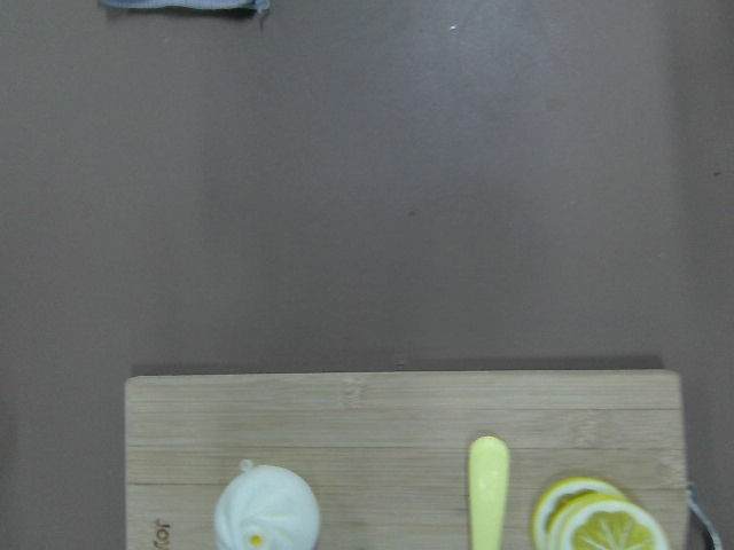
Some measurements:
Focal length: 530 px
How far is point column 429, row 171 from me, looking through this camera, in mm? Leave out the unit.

337

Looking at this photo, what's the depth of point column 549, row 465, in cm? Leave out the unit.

30.4

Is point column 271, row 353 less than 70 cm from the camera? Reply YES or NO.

YES

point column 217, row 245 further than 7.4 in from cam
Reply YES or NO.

YES

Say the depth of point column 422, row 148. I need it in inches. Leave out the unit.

13.3

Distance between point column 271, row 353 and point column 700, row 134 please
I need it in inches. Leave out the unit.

11.8

